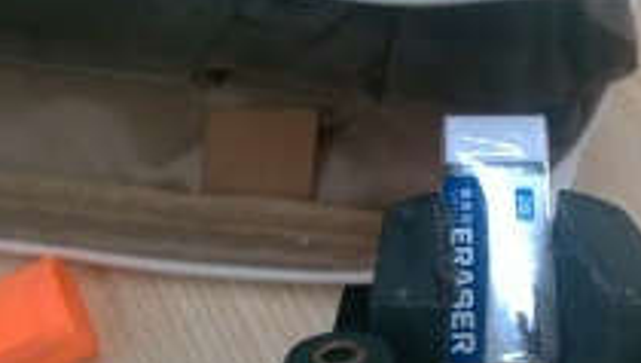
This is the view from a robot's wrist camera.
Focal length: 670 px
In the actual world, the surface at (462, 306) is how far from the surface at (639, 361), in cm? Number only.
2.4
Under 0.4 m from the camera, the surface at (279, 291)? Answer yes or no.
Yes.
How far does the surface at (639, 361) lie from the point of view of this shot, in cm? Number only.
6.6
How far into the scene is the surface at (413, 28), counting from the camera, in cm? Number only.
16.6
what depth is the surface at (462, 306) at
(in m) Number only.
0.084
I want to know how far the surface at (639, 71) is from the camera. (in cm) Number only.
17.0
